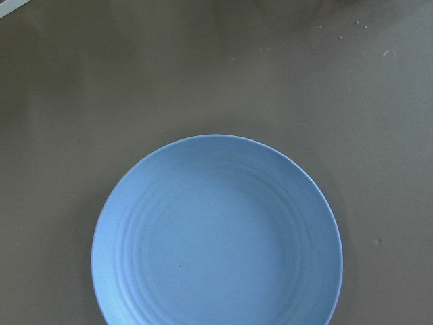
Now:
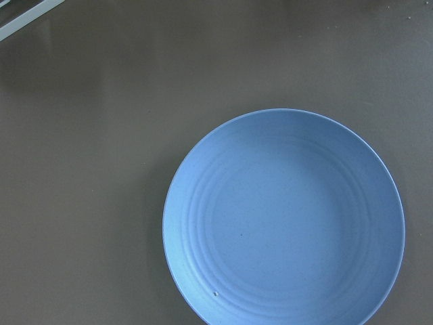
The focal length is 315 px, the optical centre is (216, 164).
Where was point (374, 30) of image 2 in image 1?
[307, 50]
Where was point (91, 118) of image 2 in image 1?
[19, 150]
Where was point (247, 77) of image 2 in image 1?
[181, 101]
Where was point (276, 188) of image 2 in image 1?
[214, 215]
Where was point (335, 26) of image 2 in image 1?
[269, 47]
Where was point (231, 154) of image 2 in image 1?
[166, 182]
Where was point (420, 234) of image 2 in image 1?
[362, 254]
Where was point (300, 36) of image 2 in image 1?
[233, 58]
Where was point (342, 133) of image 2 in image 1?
[276, 157]
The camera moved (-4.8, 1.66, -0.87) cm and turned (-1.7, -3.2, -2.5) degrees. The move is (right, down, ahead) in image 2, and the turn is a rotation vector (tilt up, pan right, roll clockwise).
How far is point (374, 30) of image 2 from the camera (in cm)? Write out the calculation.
Same point in image 1: (307, 50)
Lens distortion: small
Corrected for the turn = (307, 50) rotated by (1.7, 3.2, 2.5) degrees = (333, 42)
Shift in x = 333 - 374 = -41 px
Pixels from centre = 333 - 216 = 117 px
Depth = (focal length × move right - pixels from centre × move ahead) / shift = (315 × (-4.8) - 117 × (-0.87)) / (-41) = (-1512 - (-101.79)) / (-41) = -1410.21 / (-41) = 34.4 cm
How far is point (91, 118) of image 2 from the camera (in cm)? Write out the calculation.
Same point in image 1: (19, 150)
Lens distortion: small
Corrected for the turn = (19, 150) rotated by (1.7, 3.2, 2.5) degrees = (43, 133)
Shift in x = 43 - 91 = -48 px
Pixels from centre = 43 - 216 = -173 px
Depth = (focal length × move right - pixels from centre × move ahead) / shift = (315 × (-4.8) - (-173) × (-0.87)) / (-48) = (-1512 - 150.51) / (-48) = -1662.51 / (-48) = 34.6 cm
